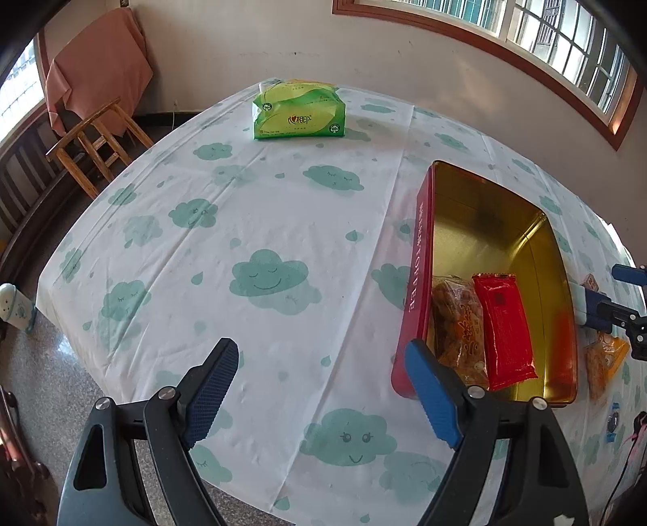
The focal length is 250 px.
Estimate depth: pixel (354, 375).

170 mm

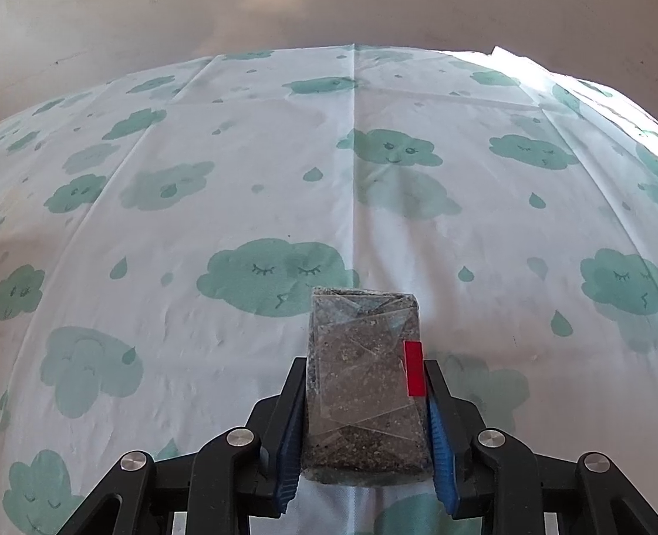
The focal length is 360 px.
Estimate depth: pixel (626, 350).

121 mm

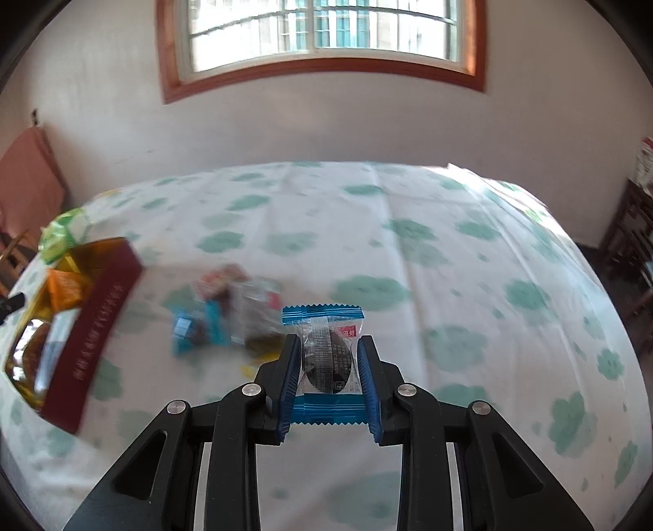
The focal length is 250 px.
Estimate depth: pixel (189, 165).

1109 mm

